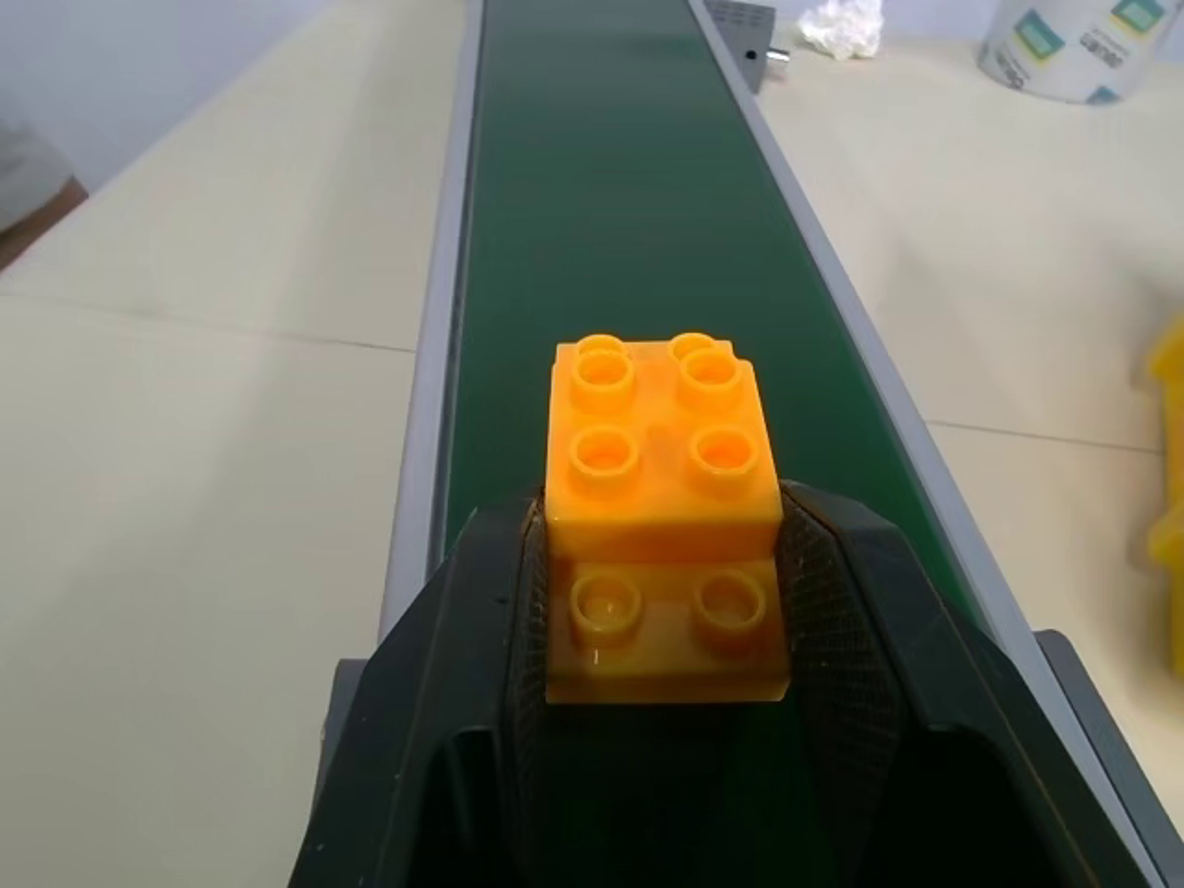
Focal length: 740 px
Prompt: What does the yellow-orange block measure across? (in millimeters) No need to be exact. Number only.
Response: 30

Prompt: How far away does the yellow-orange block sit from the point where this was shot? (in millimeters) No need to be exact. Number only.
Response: 97

